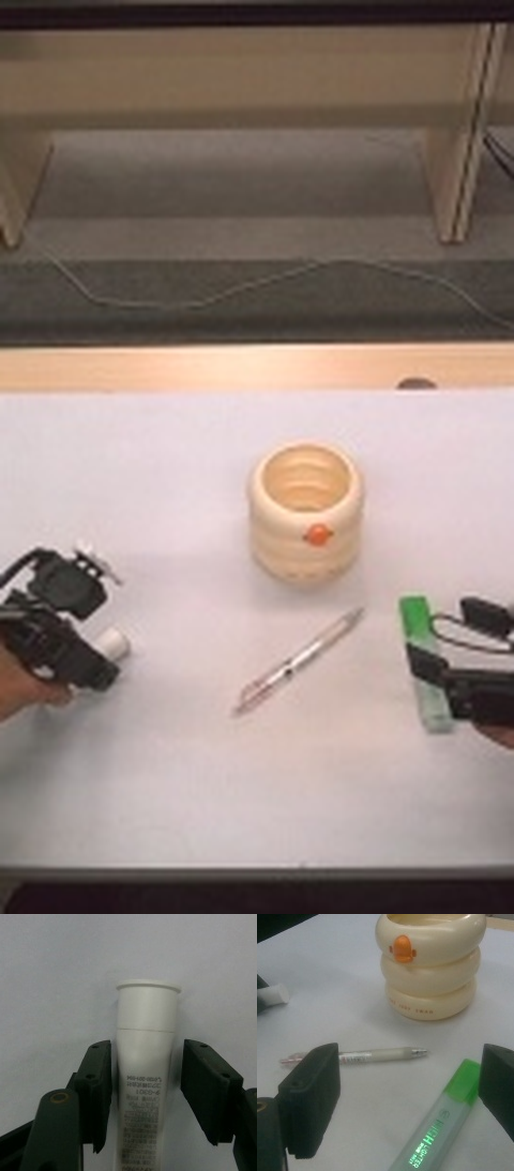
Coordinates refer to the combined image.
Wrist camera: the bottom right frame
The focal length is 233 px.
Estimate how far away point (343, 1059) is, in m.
0.226
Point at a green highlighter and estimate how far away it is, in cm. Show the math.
Position in the image: (439, 1123)
Opposite edges: (428, 1113), (457, 1133)
Size in the image = √((457 - 428)² + (1133 - 1113)²) = 35 px
Actual size ≈ 2.4 cm
Depth = focal length × actual size / size in the image = 233 × 2.4 / 35 = 16.0 cm
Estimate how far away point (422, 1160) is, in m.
0.149
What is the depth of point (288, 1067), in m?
0.237
